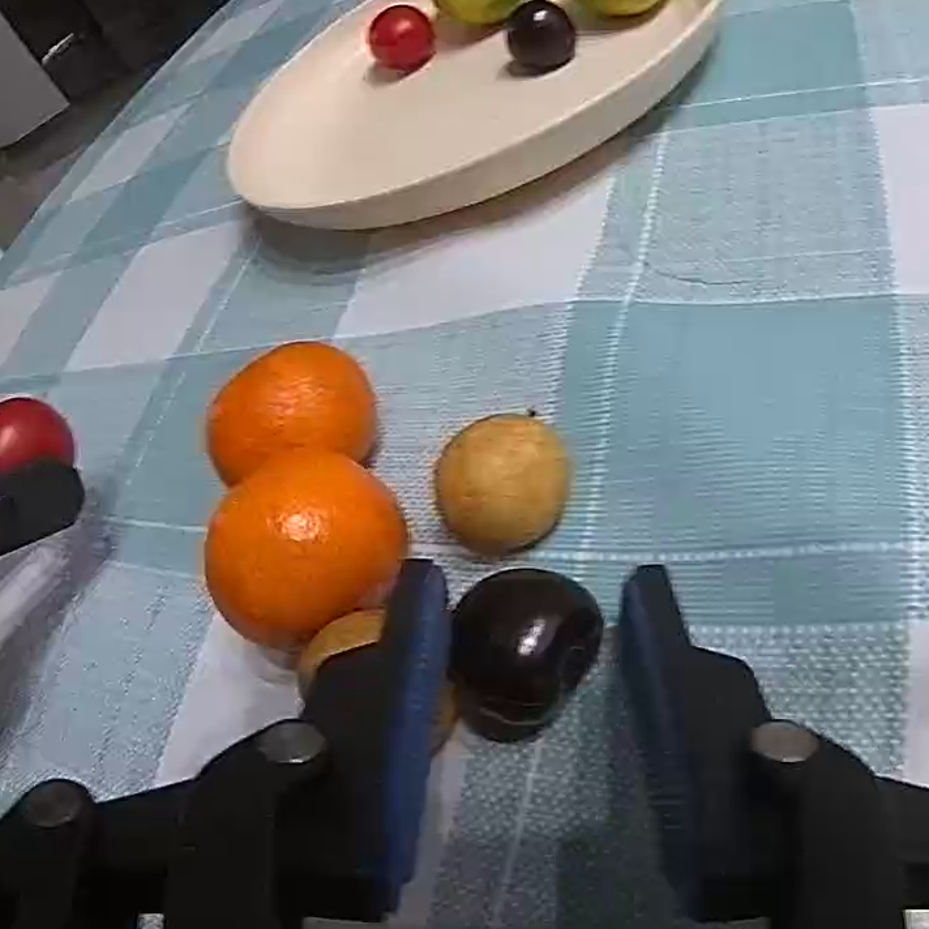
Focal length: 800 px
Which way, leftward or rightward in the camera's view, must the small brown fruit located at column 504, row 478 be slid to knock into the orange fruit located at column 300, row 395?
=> Leftward.
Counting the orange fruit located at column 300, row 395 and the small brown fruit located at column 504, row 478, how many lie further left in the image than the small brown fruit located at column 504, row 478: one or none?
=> One.
